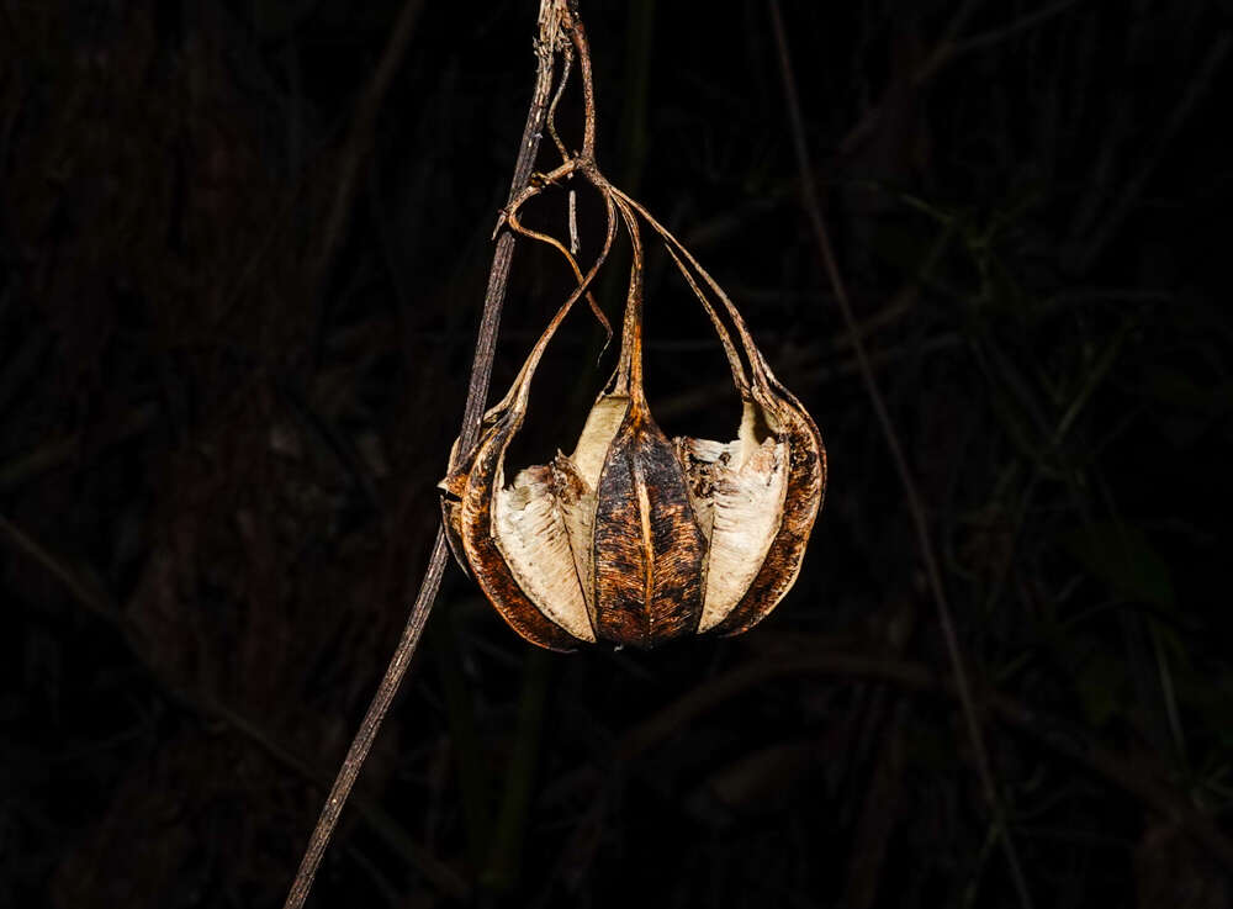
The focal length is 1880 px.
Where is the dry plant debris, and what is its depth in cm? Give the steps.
Pixel: (638, 481)
Endpoints: (578, 22), (647, 644)
Span in the image = sqrt((647 - 578)^2 + (644 - 22)^2) = 626 px
True span ≈ 7.2 cm
Distance from the camera = focal length * true span / span in the image = 1880 * 7.2 / 626 = 21.6 cm
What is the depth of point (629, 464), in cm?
20.9
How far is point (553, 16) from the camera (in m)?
0.20
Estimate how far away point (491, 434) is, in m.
0.20
